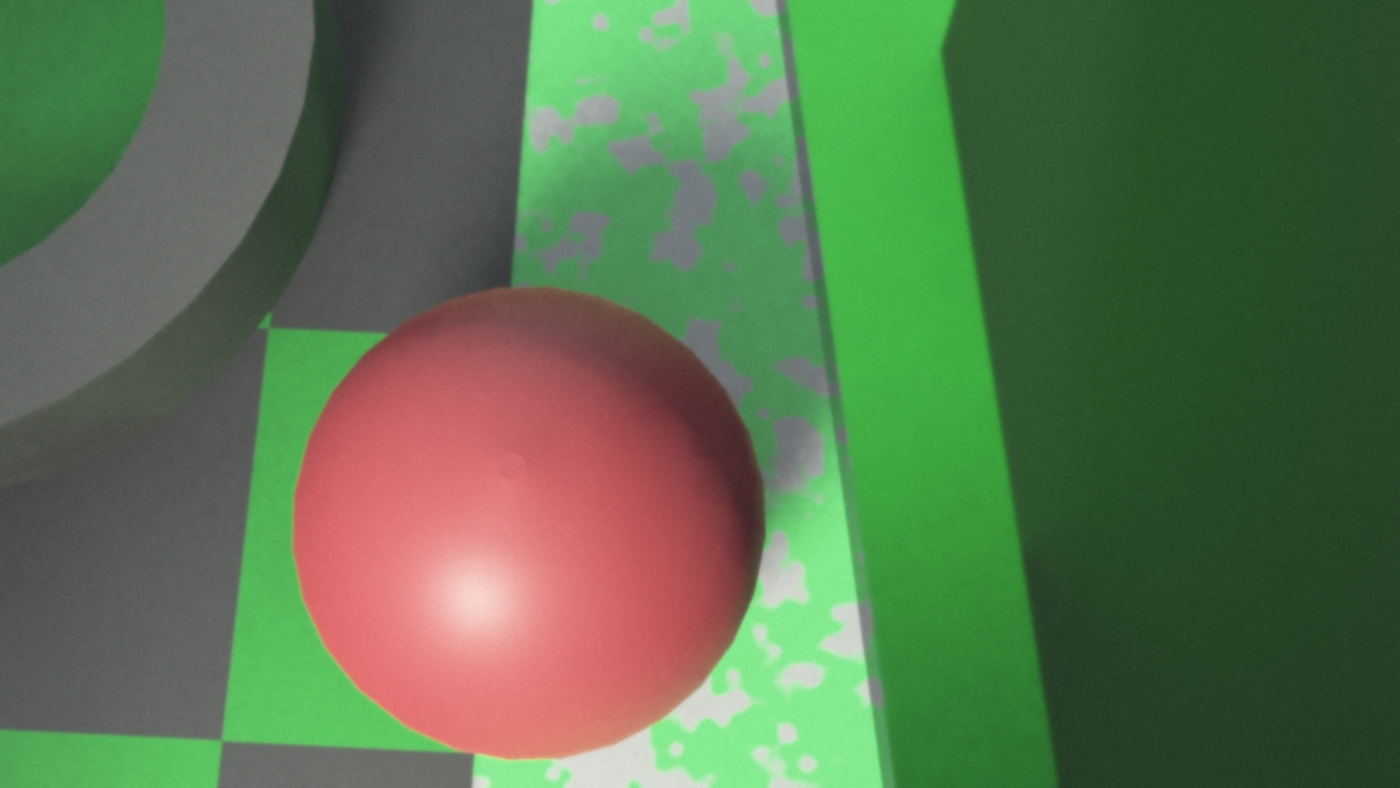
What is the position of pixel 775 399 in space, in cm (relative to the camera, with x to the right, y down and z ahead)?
(1.0, 0.1, 26.5)

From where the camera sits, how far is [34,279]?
242 millimetres

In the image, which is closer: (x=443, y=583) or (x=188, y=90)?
(x=443, y=583)

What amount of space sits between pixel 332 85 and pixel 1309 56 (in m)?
0.35

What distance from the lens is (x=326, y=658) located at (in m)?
0.25

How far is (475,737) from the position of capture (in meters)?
0.21

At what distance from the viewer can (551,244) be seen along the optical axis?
0.27m

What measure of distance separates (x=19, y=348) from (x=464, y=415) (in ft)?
0.23

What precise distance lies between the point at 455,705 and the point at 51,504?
0.08m

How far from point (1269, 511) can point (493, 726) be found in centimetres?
44.4

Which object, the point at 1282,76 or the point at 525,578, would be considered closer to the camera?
the point at 525,578

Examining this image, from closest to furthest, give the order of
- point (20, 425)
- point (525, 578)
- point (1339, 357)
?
point (525, 578) → point (20, 425) → point (1339, 357)

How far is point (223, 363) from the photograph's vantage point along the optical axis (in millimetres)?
264

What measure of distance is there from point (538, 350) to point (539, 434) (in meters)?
0.01

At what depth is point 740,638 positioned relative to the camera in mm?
255

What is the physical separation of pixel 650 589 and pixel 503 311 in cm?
3.6

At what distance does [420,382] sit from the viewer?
0.21m

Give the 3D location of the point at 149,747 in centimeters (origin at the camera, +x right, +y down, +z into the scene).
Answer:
(-7.2, 4.7, 25.0)

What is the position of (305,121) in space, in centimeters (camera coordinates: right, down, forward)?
(-5.2, -3.6, 25.2)

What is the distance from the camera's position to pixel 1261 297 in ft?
1.94

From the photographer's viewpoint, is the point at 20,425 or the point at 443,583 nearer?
the point at 443,583

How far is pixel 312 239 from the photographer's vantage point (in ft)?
0.88

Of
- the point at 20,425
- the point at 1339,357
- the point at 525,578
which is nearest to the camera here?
the point at 525,578
